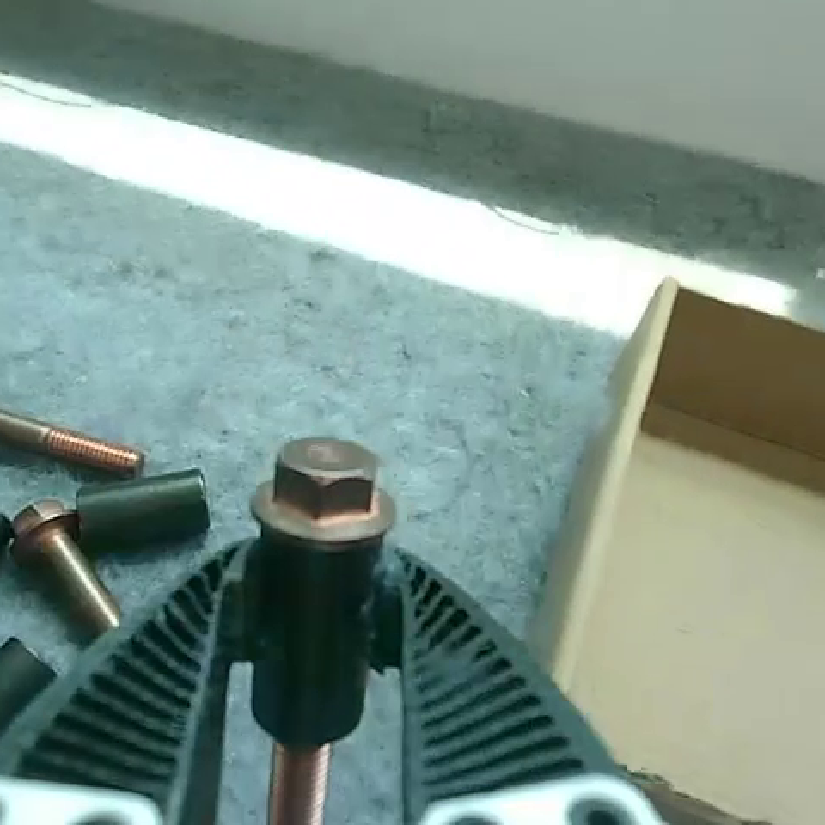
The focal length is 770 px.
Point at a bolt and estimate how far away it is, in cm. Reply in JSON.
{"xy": [47, 528], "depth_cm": 20.4}
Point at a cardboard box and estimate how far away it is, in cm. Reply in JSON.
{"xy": [710, 623], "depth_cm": 21.9}
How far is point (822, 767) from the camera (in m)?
0.195
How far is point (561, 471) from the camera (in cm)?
25.2
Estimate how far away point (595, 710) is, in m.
0.200
